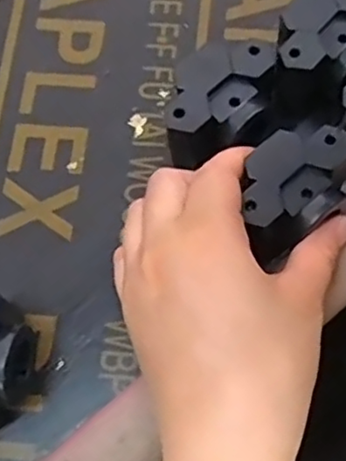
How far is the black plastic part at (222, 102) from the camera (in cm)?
29.0
